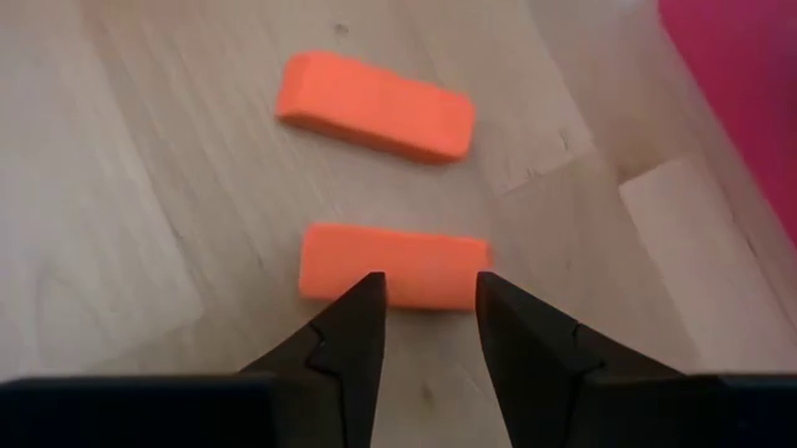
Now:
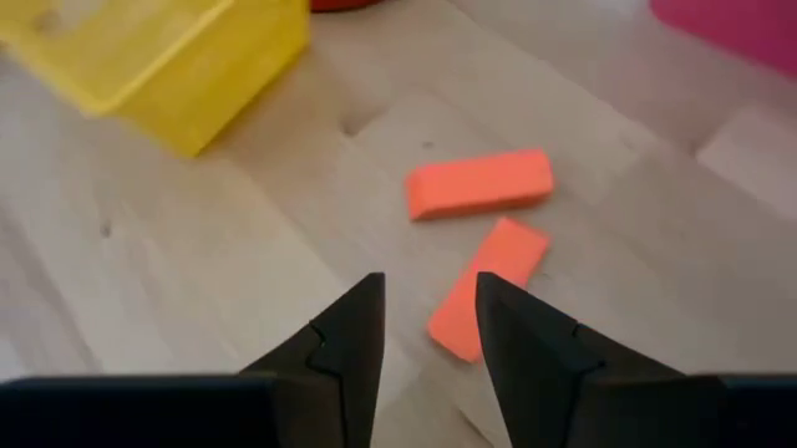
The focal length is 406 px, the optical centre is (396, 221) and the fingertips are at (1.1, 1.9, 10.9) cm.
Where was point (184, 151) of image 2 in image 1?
out of view
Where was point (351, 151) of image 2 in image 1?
out of view
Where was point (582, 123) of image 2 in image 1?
[529, 93]
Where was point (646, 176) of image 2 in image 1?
[565, 186]
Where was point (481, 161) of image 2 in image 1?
[396, 80]
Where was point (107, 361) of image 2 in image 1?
out of view
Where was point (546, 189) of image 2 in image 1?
[456, 153]
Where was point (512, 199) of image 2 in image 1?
[413, 147]
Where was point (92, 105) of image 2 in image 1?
out of view
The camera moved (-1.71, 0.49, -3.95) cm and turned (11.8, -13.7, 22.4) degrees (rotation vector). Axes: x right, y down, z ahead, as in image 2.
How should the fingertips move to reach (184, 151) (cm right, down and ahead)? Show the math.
Same point in image 1: out of view, so can't triangulate
Estimated depth ≈ 18.3 cm
Right of the camera = (x - centre x) × depth / focal length = (184 - 396) × 18.3 / 406 = -9.6 cm
Down from the camera = (y - centre y) × depth / focal length = (151 - 221) × 18.3 / 406 = -3.2 cm
Offset = (right, down, depth) - fingertips = (-9.6, -3.2, 18.3) - (1.1, 1.9, 10.9) = (-10.7, -5.1, 7.4) cm
Is that point where the fingertips would close? no
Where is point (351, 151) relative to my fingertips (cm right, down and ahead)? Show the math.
Same point in image 1: out of view, so can't triangulate
Estimated depth ≈ 18.5 cm
Right of the camera = (x - centre x) × depth / focal length = (351 - 396) × 18.5 / 406 = -2.1 cm
Down from the camera = (y - centre y) × depth / focal length = (151 - 221) × 18.5 / 406 = -3.2 cm
Offset = (right, down, depth) - fingertips = (-2.1, -3.2, 18.5) - (1.1, 1.9, 10.9) = (-3.2, -5.1, 7.6) cm
Is that point where the fingertips would close? no
